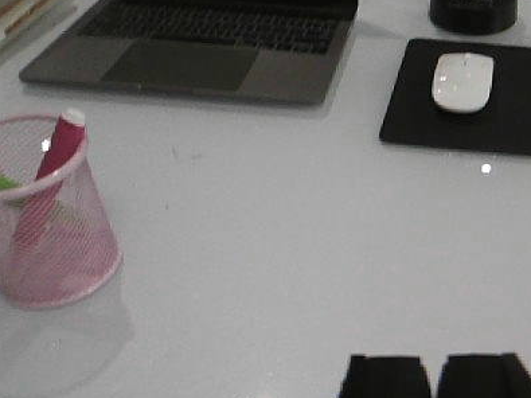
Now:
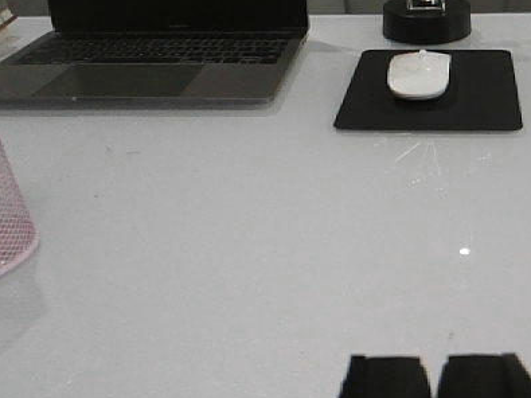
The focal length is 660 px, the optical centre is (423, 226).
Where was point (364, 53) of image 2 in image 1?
[411, 42]
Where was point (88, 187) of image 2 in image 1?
[159, 194]
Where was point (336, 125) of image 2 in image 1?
[381, 137]
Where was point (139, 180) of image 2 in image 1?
[204, 190]
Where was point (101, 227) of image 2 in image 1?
[174, 242]
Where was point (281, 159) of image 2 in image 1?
[331, 174]
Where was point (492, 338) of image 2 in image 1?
hidden
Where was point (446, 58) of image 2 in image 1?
[490, 65]
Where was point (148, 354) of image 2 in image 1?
[222, 383]
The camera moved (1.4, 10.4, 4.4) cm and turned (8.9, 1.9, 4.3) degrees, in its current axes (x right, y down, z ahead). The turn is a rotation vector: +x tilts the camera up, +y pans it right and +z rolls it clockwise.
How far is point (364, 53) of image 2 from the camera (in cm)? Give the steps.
Match in image 1: (411, 42)
Lens distortion: small
Corrected for the turn = (411, 42) rotated by (-8.9, -1.9, -4.3) degrees = (380, 151)
Disparity in y = 151 − 53 = 98 px
Pixels from centre = 151 − 226 = -75 px
Depth = (focal length × move down − pixels from centre × move ahead) ÷ disparity = (660 × 10.4 − (-75) × 4.4) ÷ 98 = (6864 − (-330)) ÷ 98 = 7194 ÷ 98 = 73.4 cm
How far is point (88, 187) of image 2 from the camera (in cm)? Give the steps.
Match in image 1: (159, 194)
Lens distortion: small
Corrected for the turn = (159, 194) rotated by (-8.9, -1.9, -4.3) degrees = (133, 318)
Disparity in y = 318 − 187 = 131 px
Pixels from centre = 318 − 226 = 92 px
Depth = (focal length × move down − pixels from centre × move ahead) ÷ disparity = (660 × 10.4 − 92 × 4.4) ÷ 131 = (6864 − 404.8) ÷ 131 = 6459.2 ÷ 131 = 49.3 cm
